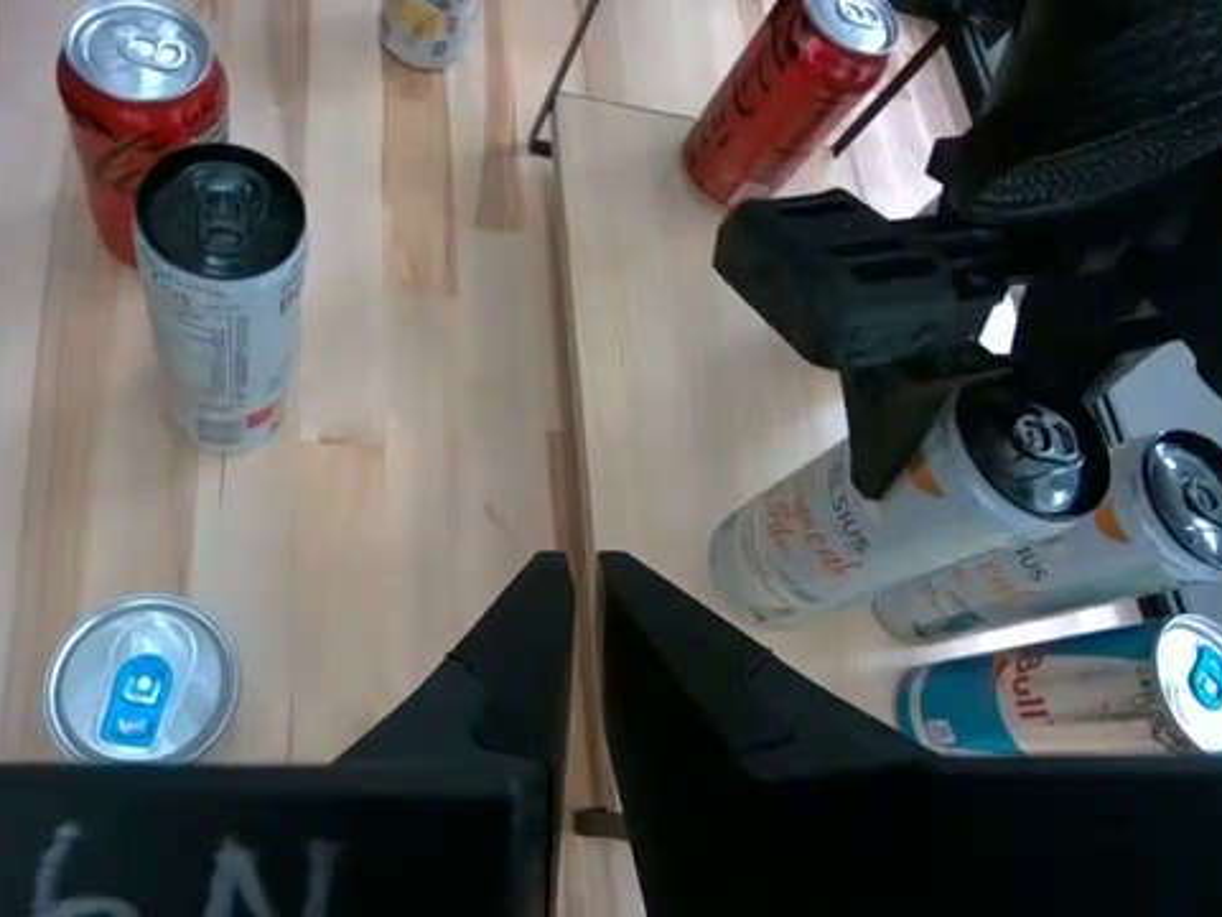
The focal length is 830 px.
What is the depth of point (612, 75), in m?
0.577
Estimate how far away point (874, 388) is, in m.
0.240
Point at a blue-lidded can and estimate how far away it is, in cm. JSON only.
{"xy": [141, 686], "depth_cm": 23.5}
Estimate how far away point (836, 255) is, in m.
0.189
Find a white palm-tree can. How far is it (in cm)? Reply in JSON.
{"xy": [222, 301], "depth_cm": 27.4}
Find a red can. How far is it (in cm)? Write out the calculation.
Location: (141, 82)
Endpoints: (75, 144), (227, 102)
Span in pixels = √((227 - 75)² + (144 - 102)²) = 158 px
Actual span ≈ 6.5 cm
Distance = focal length × actual span / span in pixels = 830 × 6.5 / 158 = 34.1 cm
